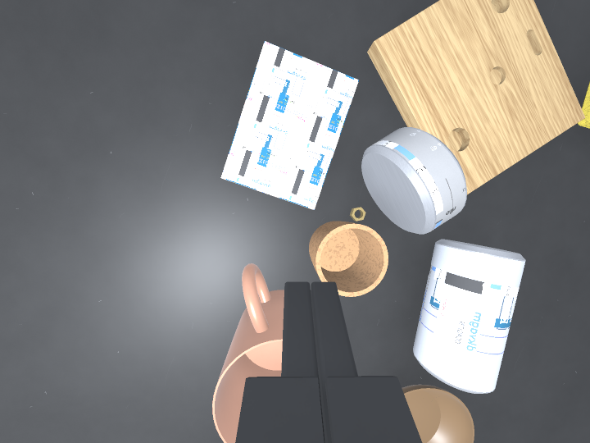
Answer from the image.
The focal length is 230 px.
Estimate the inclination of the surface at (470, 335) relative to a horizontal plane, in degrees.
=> 29°
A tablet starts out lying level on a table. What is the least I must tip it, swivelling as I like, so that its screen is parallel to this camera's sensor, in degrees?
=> 7°
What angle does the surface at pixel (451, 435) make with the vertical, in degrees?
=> 45°
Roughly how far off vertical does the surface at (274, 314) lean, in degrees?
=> 1°
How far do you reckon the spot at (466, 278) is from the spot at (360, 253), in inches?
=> 3.5 inches
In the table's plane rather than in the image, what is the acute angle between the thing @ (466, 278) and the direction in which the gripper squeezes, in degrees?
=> 81°
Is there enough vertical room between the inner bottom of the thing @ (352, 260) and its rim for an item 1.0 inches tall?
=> yep
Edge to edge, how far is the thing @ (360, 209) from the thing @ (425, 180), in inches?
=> 0.6 inches
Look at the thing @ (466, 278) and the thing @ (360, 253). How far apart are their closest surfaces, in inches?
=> 2.4 inches
